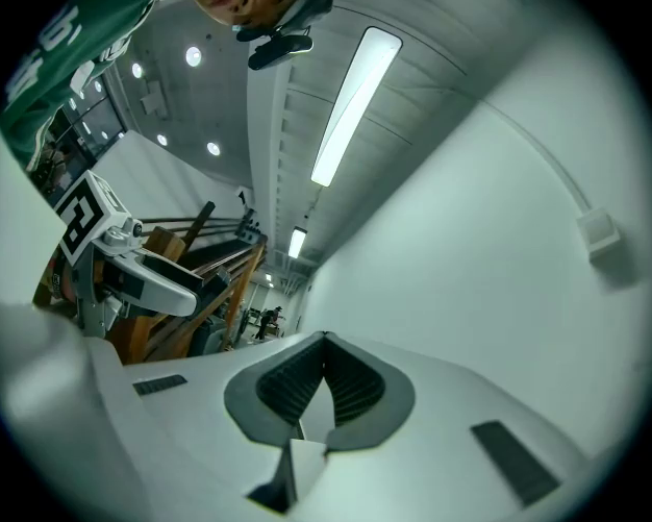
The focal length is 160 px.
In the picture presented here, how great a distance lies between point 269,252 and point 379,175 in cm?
277.0

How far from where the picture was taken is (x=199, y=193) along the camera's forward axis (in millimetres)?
2264

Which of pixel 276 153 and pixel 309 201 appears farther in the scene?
pixel 309 201

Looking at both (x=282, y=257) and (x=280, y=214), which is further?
(x=282, y=257)

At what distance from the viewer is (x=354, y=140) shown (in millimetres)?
1121

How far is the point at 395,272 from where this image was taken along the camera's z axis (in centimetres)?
79.1

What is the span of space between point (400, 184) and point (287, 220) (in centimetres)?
191.8

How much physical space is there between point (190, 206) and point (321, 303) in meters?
2.798

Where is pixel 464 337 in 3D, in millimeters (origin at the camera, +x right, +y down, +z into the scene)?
(394, 219, 339)

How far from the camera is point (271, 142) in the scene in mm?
1128

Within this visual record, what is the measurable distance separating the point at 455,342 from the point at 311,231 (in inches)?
99.06

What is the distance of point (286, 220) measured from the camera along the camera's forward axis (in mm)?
2539

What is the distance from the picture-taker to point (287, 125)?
43.64 inches

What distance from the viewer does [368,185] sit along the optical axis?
1.523 m

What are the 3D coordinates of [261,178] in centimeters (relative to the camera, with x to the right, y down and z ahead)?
(-70.2, -90.0, 152.9)

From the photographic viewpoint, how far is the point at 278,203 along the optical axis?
2193 mm

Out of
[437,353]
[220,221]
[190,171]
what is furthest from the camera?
[220,221]

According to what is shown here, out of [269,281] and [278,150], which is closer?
[278,150]

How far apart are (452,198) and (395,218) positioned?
0.448 m

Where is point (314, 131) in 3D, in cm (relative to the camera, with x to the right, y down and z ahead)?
(-10.4, -112.3, 113.1)

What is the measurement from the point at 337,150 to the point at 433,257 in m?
0.912

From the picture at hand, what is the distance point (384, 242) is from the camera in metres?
1.008

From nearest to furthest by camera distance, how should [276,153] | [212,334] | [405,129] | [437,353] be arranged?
[437,353], [405,129], [276,153], [212,334]
